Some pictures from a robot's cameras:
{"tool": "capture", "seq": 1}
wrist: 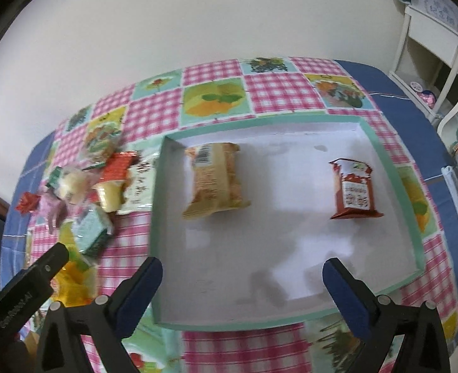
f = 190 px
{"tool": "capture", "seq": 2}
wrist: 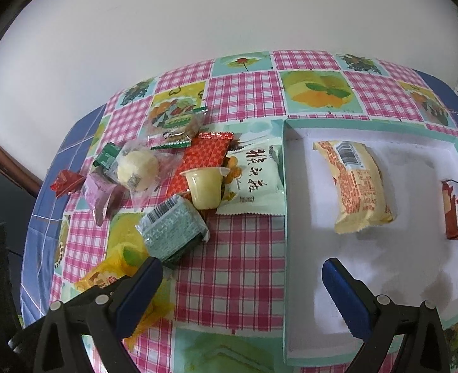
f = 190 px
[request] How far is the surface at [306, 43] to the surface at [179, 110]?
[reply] 30.4 centimetres
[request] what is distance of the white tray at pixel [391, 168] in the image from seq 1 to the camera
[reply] 18.5 centimetres
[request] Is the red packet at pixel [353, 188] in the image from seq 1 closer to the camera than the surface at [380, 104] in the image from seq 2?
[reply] yes
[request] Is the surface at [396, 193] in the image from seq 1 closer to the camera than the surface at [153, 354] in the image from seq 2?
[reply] no
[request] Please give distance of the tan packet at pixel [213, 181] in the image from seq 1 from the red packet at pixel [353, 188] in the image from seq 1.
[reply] 15.0 centimetres
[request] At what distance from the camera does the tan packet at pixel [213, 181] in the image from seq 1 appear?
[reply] 18.7 centimetres
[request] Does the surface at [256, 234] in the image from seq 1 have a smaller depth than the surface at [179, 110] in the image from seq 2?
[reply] yes
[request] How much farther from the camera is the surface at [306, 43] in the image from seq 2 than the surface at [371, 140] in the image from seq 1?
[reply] 8.5 centimetres
